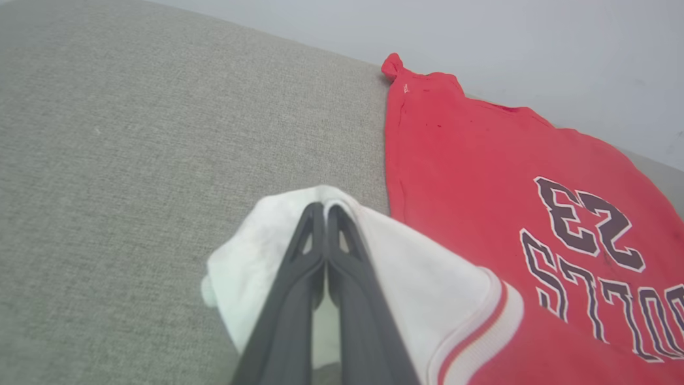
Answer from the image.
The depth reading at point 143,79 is 9 in.
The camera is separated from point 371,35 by 21 in.
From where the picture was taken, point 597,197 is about 12 in away.
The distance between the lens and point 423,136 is 11 in.
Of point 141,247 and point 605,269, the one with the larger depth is point 605,269.
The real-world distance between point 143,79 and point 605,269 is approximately 15 in.
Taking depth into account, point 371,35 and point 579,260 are 18 in apart.
